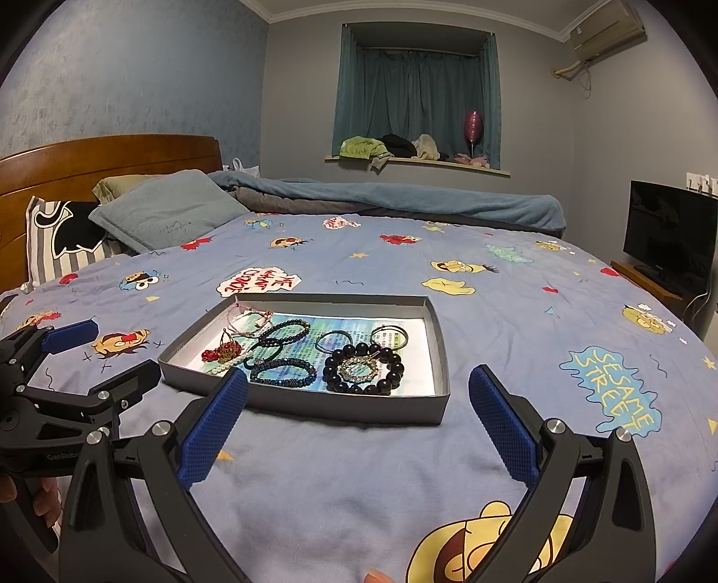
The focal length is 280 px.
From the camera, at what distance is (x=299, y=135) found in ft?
7.09

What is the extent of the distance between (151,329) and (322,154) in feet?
7.44

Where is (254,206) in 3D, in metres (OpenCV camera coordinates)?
(-0.503, -0.439, 1.268)

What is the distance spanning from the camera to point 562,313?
37.5 centimetres

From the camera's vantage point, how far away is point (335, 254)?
2.283 ft

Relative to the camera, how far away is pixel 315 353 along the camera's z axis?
31.4cm

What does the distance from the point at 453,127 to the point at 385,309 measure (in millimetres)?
2837

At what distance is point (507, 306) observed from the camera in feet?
1.33

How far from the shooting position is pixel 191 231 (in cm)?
83.0

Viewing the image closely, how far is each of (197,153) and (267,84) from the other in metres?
1.24

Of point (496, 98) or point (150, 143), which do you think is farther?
point (496, 98)

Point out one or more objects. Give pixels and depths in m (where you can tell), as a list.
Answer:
- wooden headboard (107,161)
- rolled blanket (403,202): 1.180 m
- shallow grey tray (308,405): 0.213 m
- black bead bracelet (364,368)

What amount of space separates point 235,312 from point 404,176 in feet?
7.04

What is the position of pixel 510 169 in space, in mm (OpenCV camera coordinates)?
(1327, -1067, 1921)

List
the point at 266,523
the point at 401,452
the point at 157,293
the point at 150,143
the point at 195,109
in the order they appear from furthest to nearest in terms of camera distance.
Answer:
1. the point at 195,109
2. the point at 150,143
3. the point at 157,293
4. the point at 401,452
5. the point at 266,523

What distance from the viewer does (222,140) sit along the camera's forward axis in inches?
66.00

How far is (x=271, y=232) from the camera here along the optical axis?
90.1 cm

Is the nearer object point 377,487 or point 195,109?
point 377,487
